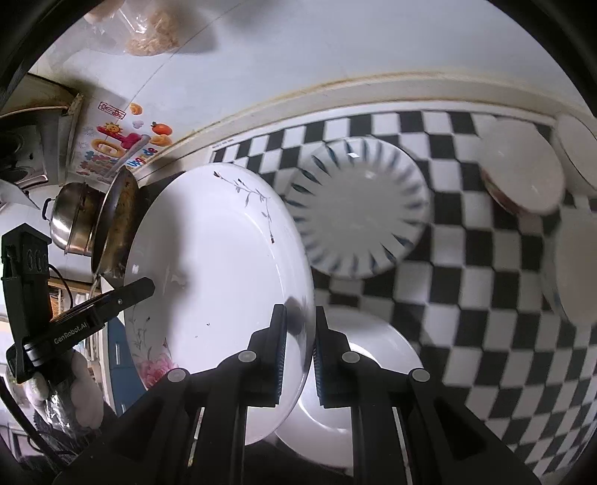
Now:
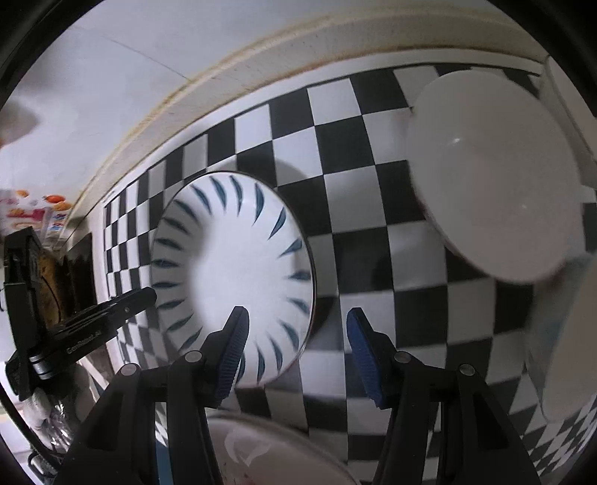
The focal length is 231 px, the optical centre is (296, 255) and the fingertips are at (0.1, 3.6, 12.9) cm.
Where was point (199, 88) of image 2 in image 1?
[353, 87]
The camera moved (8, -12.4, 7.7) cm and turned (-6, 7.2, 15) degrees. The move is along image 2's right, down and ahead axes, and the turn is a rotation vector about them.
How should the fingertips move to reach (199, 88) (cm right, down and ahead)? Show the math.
Same point in image 1: (353, 87)
Lens distortion: too large to triangulate
Estimated depth ≈ 17.2 cm
Right of the camera ≈ -9.8 cm
Down from the camera ≈ -16.8 cm
Offset = (right, down, depth) - fingertips = (-9.8, -16.8, 17.2) - (0.1, 3.6, 12.9) = (-9.9, -20.4, 4.3) cm
Is that point where the fingertips would close? no
